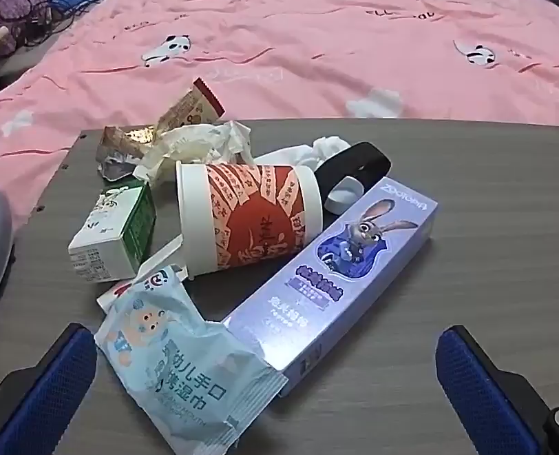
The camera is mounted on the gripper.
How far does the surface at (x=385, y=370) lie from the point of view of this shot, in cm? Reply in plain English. The camera is separated from the surface at (x=385, y=370) by 21.7 centimeters.
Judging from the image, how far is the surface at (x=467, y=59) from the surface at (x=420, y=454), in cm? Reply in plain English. The direct distance between the surface at (x=467, y=59) and the surface at (x=420, y=454) works out to 63.9 centimeters.
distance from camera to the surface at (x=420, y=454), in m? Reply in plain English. The range from the camera to the surface at (x=420, y=454) is 0.182 meters.
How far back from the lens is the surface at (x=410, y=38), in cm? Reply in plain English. The range from the camera to the surface at (x=410, y=38) is 67.7 centimeters.
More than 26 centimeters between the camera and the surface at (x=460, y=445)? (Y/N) N
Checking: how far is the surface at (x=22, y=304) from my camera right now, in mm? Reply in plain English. From the lens, the surface at (x=22, y=304) is about 256 millimeters away.
